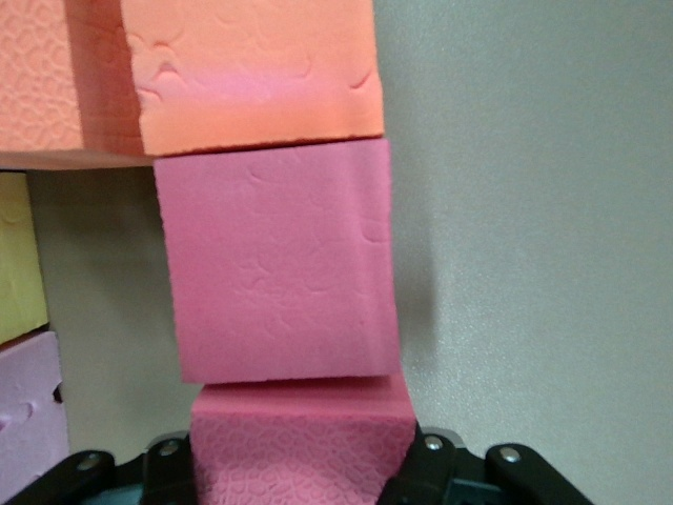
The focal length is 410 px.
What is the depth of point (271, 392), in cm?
11.4
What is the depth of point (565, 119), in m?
0.148
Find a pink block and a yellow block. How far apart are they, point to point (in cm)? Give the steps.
Pink block: at (279, 231), depth: about 10.0 cm
Yellow block: at (22, 291), depth: about 15.9 cm
Gap in the image plane: about 11.2 cm
Depth gap = 15.9 - 10.0 = 5.9 cm
Total distance = sqrt(gap in the image plane^2 + depth gap^2) = sqrt(11.2^2 + 5.9^2) = 12.7 cm
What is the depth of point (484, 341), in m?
0.164
